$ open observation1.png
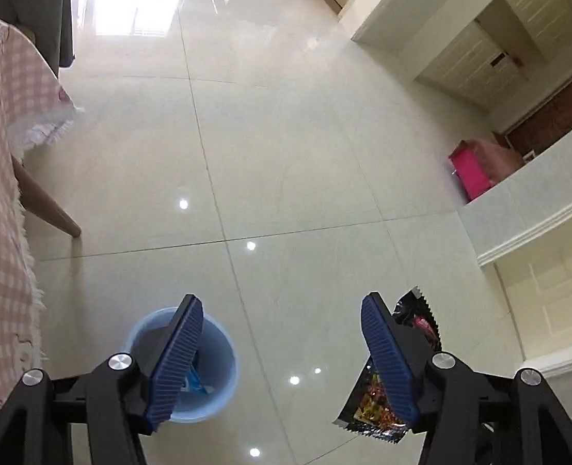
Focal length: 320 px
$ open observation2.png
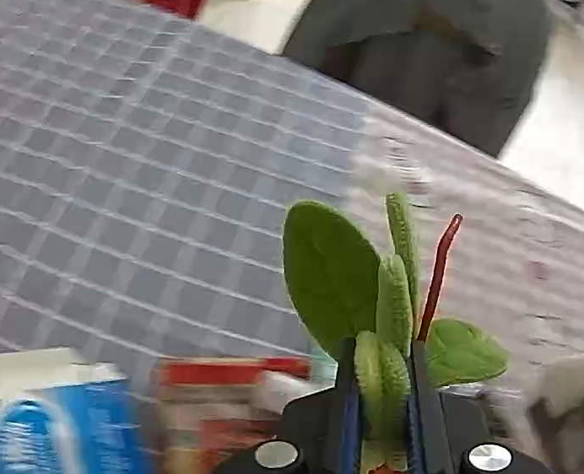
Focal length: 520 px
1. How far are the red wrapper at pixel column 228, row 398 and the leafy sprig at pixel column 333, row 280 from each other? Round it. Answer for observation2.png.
About 0.2 m apart.
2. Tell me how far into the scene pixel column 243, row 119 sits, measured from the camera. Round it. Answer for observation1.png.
1.3 m or so.
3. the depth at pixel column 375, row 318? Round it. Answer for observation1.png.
Approximately 0.1 m.
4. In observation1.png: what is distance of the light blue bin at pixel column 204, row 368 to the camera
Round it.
It's about 0.7 m away.
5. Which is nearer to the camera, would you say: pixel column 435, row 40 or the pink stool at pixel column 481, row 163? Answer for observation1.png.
The pink stool at pixel column 481, row 163, by the look of it.
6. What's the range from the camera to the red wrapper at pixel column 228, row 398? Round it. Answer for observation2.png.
The red wrapper at pixel column 228, row 398 sits about 0.3 m away.
